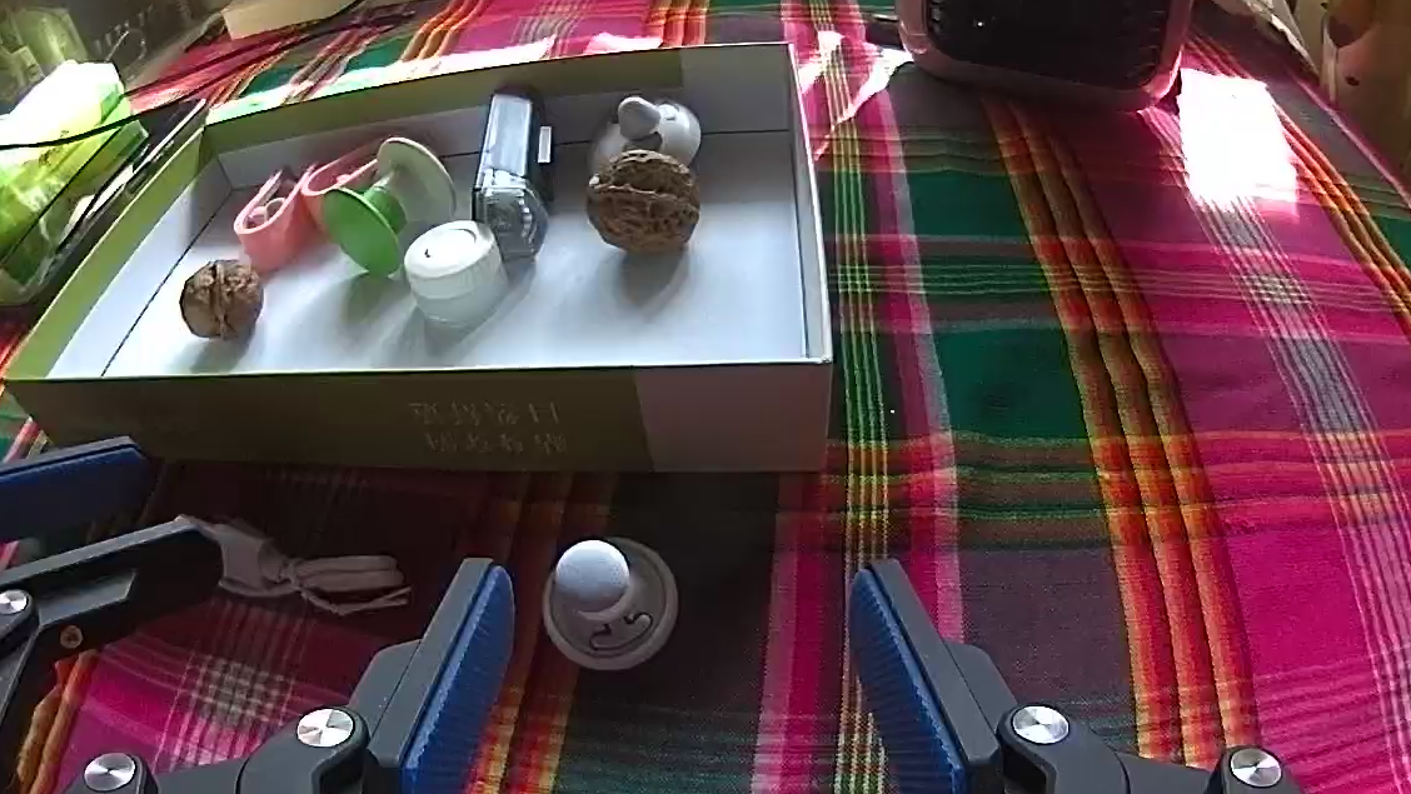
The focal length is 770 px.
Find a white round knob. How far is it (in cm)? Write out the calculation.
Location: (592, 579)
Opposite edges: (592, 540), (592, 619)
Size in pixels = 619 - 540 = 79 px
Physical size ≈ 1.3 cm
Distance = focal length * physical size / size in pixels = 770 * 1.3 / 79 = 12.7 cm
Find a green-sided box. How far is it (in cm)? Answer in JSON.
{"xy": [703, 381], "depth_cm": 14.6}
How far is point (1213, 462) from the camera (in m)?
0.155
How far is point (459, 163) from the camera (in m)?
0.268
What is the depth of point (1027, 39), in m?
0.243
